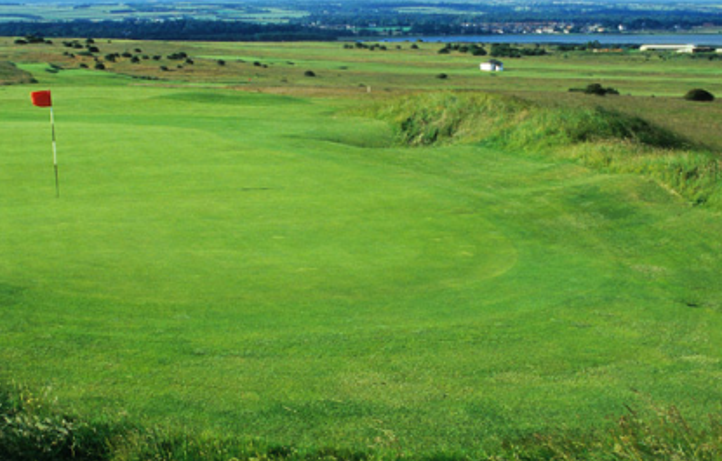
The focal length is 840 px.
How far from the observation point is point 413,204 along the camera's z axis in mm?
14257

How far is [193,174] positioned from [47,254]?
20.4 feet

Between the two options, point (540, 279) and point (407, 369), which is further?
point (540, 279)

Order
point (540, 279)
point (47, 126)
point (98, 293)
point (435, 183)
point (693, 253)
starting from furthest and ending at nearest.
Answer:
point (47, 126) → point (435, 183) → point (693, 253) → point (540, 279) → point (98, 293)

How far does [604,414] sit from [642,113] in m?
43.6

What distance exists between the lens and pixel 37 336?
24.2 ft

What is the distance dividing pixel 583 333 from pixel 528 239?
419 centimetres

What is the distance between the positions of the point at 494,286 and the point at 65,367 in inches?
201

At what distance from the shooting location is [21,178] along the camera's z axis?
48.9 ft

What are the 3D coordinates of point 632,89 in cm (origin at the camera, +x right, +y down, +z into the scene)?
(2337, -1217, 7556)

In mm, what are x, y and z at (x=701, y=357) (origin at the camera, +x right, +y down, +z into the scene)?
(3144, 1182, 8070)

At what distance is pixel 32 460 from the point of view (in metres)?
4.77

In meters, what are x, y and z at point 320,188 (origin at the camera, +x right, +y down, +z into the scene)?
(-0.73, -0.75, 15.10)

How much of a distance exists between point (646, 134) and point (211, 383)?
1805 centimetres

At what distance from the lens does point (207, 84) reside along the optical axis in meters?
61.3

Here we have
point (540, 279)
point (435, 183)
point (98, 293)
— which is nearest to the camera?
point (98, 293)

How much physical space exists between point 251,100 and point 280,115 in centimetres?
731

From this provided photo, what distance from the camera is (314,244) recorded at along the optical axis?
11.2 meters

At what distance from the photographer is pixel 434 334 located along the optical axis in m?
8.14

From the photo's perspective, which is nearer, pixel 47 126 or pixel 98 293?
pixel 98 293

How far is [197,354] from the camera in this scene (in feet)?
23.9

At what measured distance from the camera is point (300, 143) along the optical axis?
21.1m

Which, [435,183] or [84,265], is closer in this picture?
[84,265]
